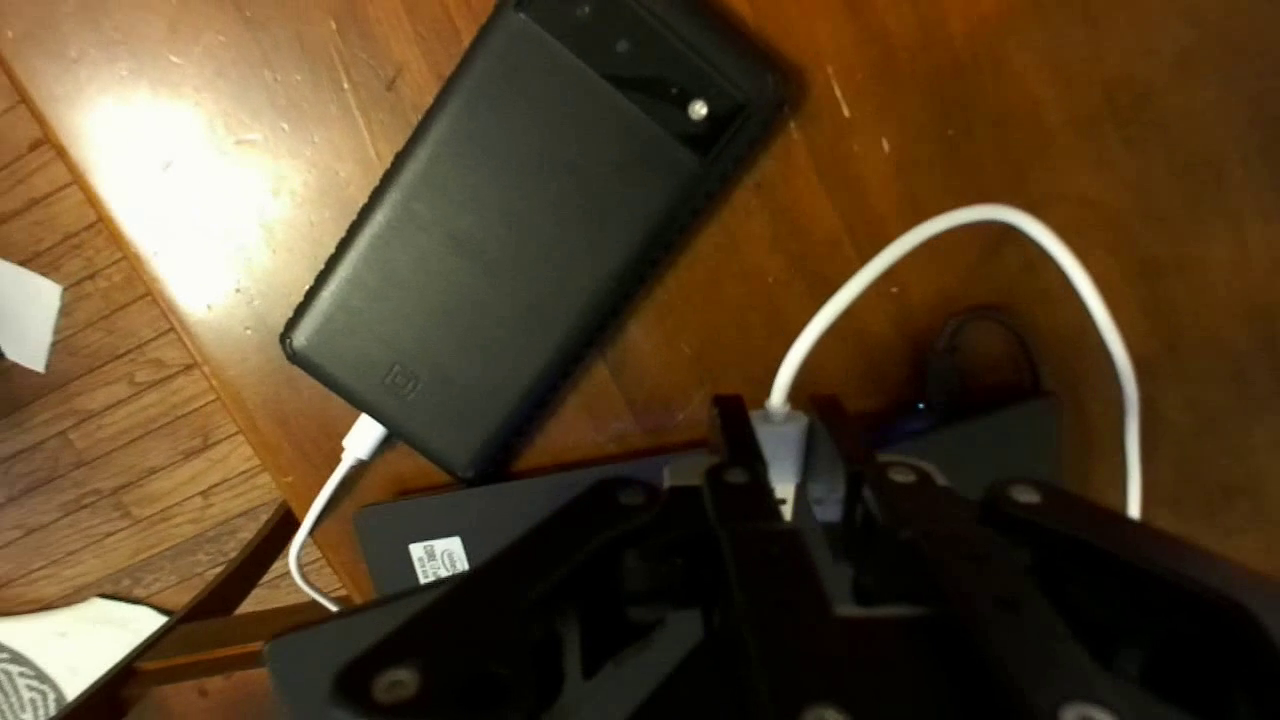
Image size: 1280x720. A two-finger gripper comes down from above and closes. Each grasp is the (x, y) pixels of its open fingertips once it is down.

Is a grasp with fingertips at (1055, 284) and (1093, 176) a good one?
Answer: No

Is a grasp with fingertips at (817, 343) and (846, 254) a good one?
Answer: No

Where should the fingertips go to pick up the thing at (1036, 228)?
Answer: [[984, 261], [1017, 167]]

